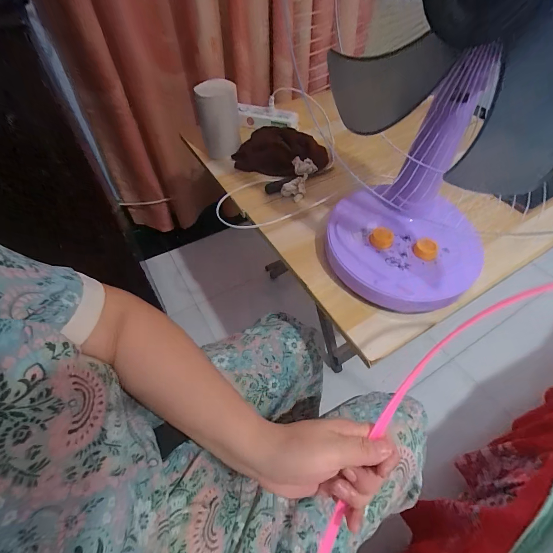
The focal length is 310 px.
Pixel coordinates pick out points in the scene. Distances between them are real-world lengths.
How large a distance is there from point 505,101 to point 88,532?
44.9cm

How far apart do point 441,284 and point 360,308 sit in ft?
0.37

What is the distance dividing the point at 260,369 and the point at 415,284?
26.4 cm

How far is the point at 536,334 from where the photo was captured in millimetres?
1032

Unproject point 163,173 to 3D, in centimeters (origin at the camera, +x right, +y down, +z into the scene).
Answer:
(-38.7, -35.4, 105.7)

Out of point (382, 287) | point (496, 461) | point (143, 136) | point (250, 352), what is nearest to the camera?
point (382, 287)

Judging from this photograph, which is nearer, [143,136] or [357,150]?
[357,150]

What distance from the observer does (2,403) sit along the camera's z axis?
0.636ft

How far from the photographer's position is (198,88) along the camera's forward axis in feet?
1.93

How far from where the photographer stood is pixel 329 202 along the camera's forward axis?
576 mm

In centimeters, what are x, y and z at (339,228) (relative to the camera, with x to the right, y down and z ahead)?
(10.1, -7.7, 49.2)

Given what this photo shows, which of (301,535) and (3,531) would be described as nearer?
(3,531)

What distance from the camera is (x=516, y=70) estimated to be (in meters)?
0.25

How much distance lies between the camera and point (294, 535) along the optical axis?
0.32 meters

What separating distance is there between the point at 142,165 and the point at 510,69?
102.4 cm

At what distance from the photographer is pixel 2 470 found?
0.18 metres

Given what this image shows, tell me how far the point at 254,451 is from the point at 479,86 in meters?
0.41

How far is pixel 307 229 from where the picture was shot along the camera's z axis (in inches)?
21.75

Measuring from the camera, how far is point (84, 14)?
0.70 meters

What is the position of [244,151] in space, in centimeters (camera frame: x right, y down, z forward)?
(-7.0, -27.5, 67.8)

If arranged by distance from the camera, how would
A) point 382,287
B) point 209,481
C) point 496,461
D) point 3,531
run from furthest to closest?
point 496,461, point 382,287, point 209,481, point 3,531

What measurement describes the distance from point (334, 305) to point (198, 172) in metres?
0.79

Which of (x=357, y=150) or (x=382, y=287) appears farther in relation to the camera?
(x=357, y=150)
